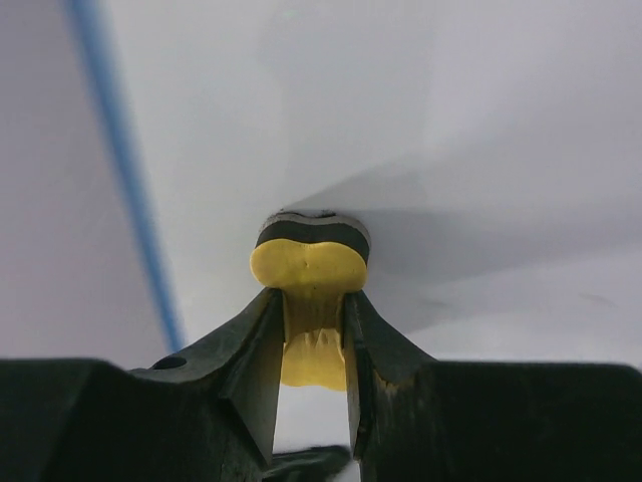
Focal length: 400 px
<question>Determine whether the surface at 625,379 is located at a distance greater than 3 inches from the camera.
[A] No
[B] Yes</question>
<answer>A</answer>
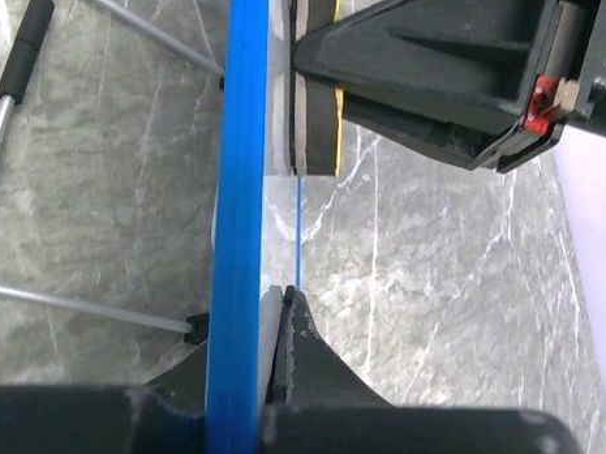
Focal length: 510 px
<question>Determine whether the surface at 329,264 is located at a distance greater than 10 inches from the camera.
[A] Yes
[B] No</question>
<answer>A</answer>
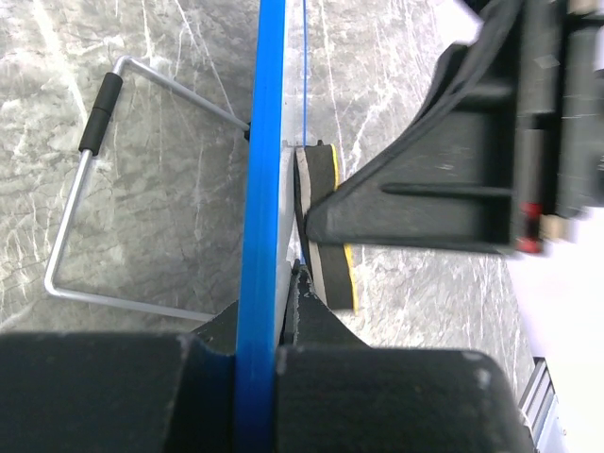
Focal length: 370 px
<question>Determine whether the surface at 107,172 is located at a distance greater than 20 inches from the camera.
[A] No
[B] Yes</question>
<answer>A</answer>
